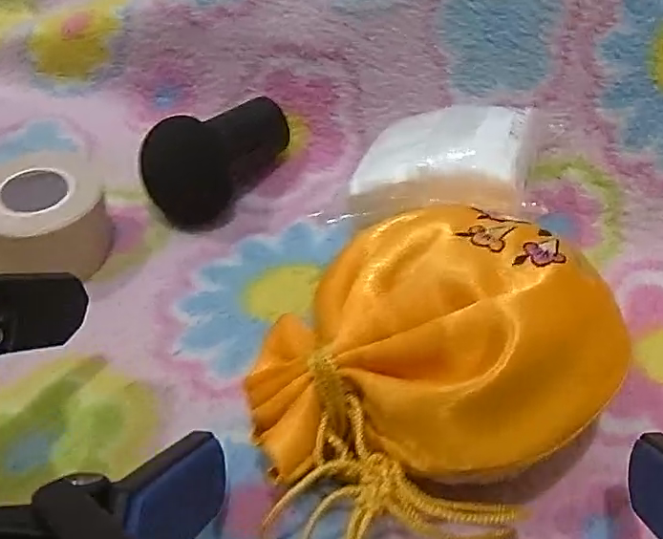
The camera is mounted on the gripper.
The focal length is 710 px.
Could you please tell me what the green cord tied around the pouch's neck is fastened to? The cord is yellow, not green, and it's tied around the pouch's gathered neck.
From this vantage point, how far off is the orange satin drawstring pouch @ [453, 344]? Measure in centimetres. Roughly 14.3 centimeters
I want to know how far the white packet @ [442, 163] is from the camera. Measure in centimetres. Roughly 19.3 centimeters
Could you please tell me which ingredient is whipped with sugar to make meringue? Egg whites
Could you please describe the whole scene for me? Several small items rest on a soft, fuzzy fabric with a colorful floral pattern. There is a shiny orange drawstring pouch, a white item in clear plastic, a black object with a rounded head and a roll of beige tape. Parts of black and blue gripper jaws show at the edges.
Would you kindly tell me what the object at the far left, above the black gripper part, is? A roll of beige tape
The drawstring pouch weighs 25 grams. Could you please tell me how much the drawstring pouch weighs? The drawstring pouch weighs 25 grams.
